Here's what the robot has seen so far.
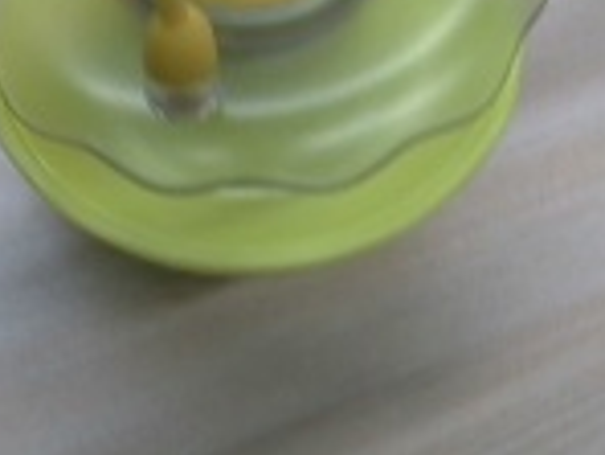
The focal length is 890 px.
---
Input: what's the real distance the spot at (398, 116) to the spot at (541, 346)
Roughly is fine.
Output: 7 centimeters.
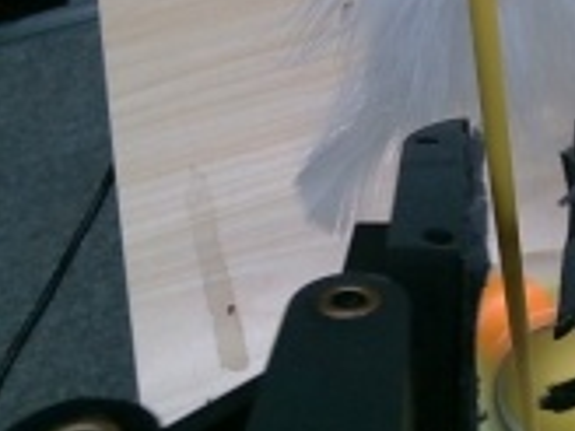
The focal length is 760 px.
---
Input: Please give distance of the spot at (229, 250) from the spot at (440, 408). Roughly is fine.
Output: 22 centimeters.
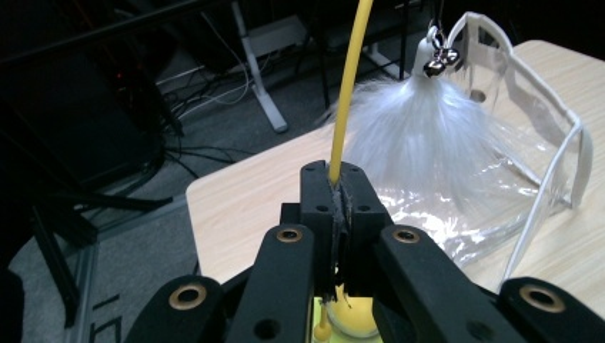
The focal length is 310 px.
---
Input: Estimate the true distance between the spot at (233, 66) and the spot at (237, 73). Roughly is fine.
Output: 6 centimeters.
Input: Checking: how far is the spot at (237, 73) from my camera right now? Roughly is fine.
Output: 217 centimeters.
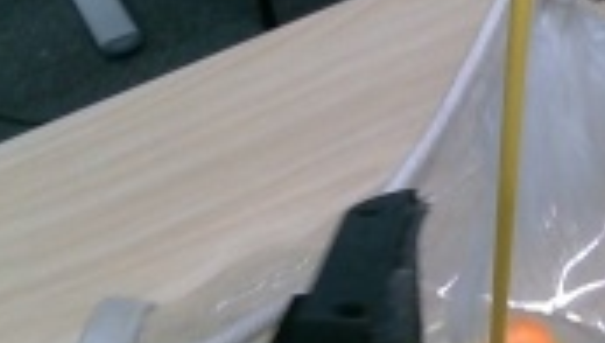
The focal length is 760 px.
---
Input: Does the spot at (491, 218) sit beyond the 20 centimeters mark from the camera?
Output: Yep.
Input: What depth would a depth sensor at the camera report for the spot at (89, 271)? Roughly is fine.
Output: 34 centimeters.
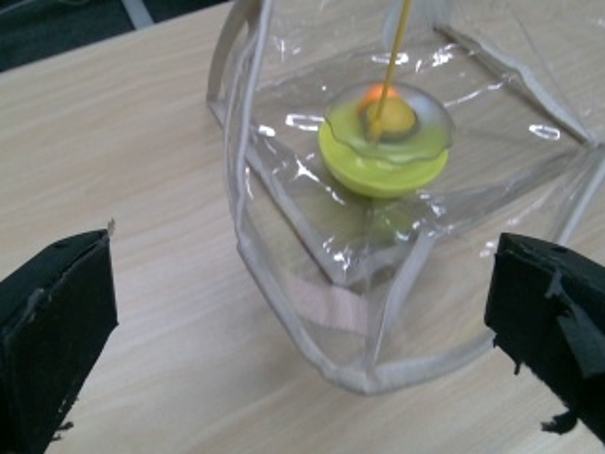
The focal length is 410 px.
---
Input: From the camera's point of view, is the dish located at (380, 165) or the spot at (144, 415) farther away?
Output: The dish located at (380, 165).
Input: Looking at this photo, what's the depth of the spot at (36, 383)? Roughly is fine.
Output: 6 centimeters.
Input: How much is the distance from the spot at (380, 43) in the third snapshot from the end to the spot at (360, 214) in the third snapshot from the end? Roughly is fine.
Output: 220 centimeters.
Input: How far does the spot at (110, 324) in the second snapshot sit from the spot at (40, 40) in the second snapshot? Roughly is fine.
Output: 57 centimeters.
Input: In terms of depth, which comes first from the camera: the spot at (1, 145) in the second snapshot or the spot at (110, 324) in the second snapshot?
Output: The spot at (110, 324) in the second snapshot.
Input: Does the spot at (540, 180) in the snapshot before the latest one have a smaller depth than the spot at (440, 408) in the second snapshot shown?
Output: Nope.
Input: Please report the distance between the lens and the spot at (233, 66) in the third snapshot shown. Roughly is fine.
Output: 213 centimeters.
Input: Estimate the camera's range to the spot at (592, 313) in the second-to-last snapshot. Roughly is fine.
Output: 29 centimeters.
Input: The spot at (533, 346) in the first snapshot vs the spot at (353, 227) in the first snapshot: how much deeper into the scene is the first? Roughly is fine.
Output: 4 centimeters.
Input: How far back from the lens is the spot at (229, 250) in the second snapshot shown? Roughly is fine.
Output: 30 centimeters.
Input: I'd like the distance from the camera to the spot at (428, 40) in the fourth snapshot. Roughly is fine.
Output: 41 centimeters.
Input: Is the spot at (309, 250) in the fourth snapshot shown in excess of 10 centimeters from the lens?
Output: Yep.
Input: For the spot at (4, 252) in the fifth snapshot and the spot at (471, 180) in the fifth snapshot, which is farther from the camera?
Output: The spot at (471, 180) in the fifth snapshot.
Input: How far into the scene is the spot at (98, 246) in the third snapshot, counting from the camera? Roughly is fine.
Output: 133 centimeters.
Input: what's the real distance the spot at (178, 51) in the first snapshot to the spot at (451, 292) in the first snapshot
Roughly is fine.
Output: 9 centimeters.
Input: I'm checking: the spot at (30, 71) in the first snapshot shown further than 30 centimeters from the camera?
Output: Nope.
